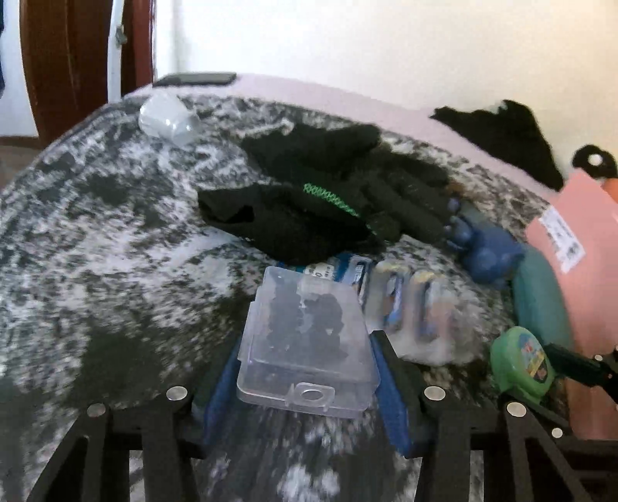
Tell me how far into the scene the point seen at [97, 251] sits, measured from the camera. -> 16.1 cm
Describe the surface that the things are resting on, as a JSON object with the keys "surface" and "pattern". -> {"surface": "tabletop", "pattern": "mottled black and white"}
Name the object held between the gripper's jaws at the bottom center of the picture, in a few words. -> a clear plastic box
Give an estimate of the distance between the spot at [252, 109] and the spot at [159, 102]. -> 13.1 cm
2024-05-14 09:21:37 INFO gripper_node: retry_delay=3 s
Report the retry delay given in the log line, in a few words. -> 3 s
What depth does the camera see the spot at [159, 102] at? -> 21.7 cm
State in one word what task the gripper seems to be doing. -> grasping
